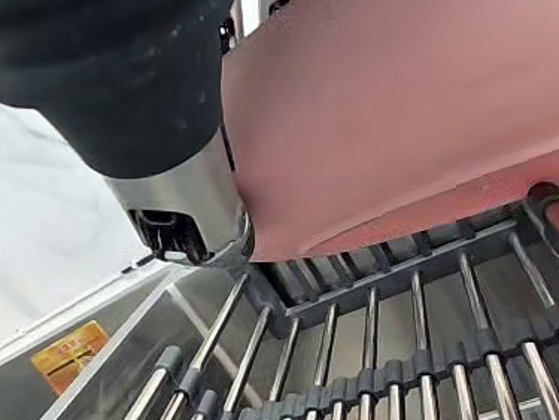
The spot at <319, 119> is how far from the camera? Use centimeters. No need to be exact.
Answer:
10
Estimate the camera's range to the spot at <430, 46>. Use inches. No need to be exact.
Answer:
3
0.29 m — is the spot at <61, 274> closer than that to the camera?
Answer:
no
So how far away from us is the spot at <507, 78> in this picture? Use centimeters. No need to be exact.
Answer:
8
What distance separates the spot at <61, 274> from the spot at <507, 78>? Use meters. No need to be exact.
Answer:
0.57
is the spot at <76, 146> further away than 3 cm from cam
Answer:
yes
